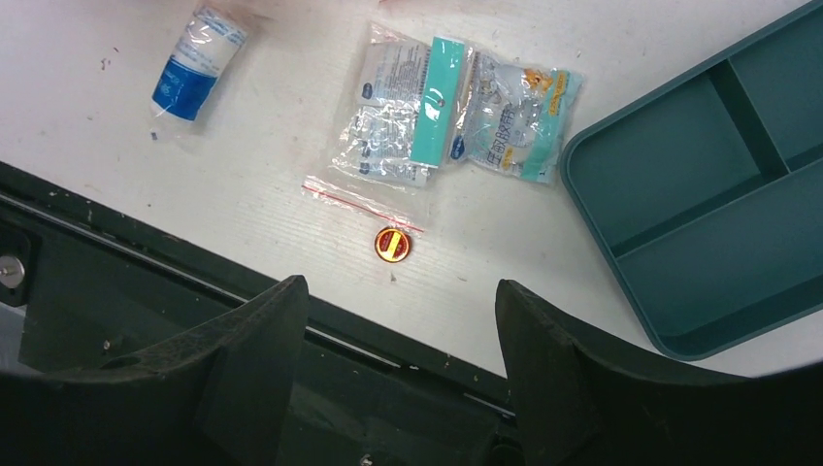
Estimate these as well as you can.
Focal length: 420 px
the teal-and-white plastic packet located at <521, 97> from gripper fingertips: 6.4in
the teal divided tray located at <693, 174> from gripper fingertips: 8.7in
